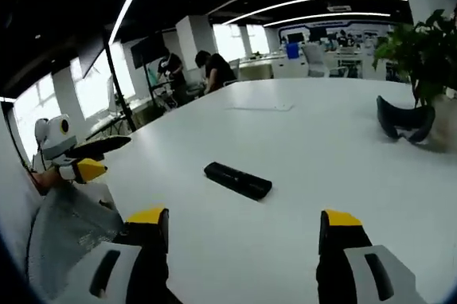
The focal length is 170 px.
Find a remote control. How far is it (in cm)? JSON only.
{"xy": [238, 180], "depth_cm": 28.8}
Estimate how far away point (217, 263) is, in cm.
16.0
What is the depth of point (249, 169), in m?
0.331
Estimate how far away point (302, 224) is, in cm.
19.0
